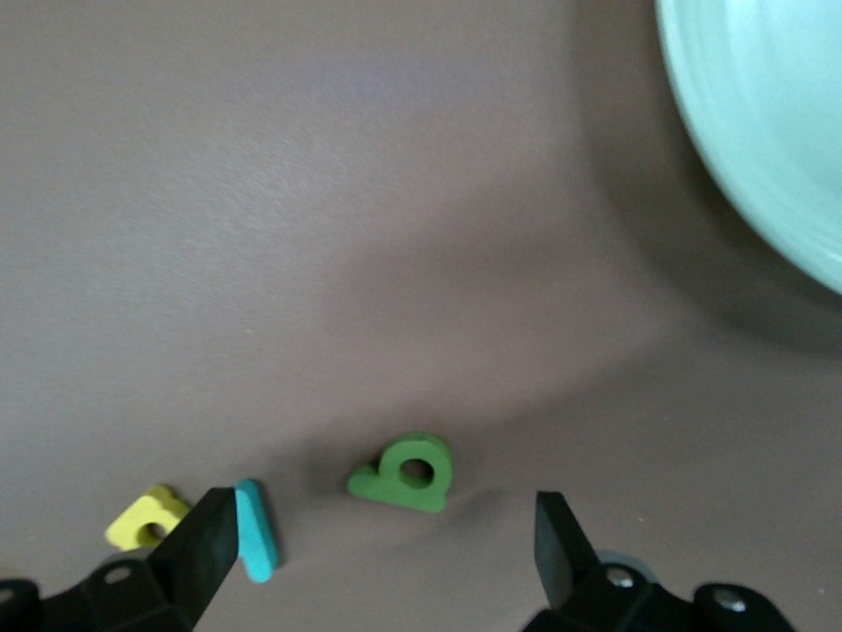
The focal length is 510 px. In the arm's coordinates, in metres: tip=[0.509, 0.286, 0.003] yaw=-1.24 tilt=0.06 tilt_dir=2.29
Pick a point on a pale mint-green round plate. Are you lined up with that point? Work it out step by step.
Pale mint-green round plate: pixel (753, 65)
Spot straight below the gripper: (392, 494)
Error right in the picture: about 0.103 m
Error up in the picture: about 0.132 m
Picture right, in the arm's axes = (cos(yaw), sin(yaw)) = (cos(-1.24), sin(-1.24)) = (0.325, -0.946)
Picture up, in the arm's axes = (-sin(yaw), cos(yaw)) = (0.946, 0.325)
Move = error right * picture right + error up * picture up = 0.103 * (0.325, -0.946) + 0.132 * (0.946, 0.325) = (0.158, -0.055) m
Target = tip + move = (0.509, 0.286) + (0.158, -0.055) = (0.667, 0.231) m
Distance to move = sqrt(0.158^2 + (-0.055)^2) = 0.167 m
Lined up (within 0.02 m)? 0.167 >= 0.02, so no
